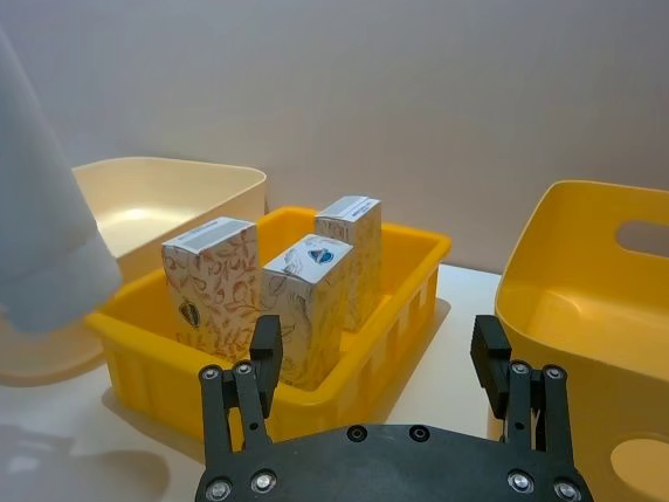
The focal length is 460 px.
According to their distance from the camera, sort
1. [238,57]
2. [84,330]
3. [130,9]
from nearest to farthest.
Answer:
[84,330] < [238,57] < [130,9]

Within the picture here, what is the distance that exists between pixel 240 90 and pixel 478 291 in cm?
35.9

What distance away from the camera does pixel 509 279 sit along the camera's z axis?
274 millimetres

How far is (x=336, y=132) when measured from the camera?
51.8cm

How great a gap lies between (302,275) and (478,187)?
0.926 feet

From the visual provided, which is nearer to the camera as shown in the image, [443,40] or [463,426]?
[463,426]

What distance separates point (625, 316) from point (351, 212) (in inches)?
10.93

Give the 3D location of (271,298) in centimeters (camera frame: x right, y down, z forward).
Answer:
(-3.7, 2.8, 27.7)

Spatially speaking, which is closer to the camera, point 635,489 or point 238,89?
point 635,489

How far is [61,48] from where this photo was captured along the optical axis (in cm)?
64.3

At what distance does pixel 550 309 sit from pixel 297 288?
0.920ft

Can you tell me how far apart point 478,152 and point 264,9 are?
0.916ft

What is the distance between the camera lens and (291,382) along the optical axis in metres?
0.298

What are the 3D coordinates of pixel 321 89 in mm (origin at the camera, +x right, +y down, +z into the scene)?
(-15, -179, 505)

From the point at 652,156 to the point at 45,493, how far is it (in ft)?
1.698

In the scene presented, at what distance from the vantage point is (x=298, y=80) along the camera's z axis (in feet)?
1.680

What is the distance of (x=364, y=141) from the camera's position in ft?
1.668

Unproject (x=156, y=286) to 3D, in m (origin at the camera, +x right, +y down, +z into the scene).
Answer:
(-0.128, 0.025, 0.335)

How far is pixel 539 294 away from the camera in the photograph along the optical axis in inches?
17.36

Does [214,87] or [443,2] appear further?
[214,87]

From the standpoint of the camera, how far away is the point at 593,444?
192mm

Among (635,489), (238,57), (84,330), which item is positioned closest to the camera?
(635,489)

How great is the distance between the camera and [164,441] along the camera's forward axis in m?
0.289
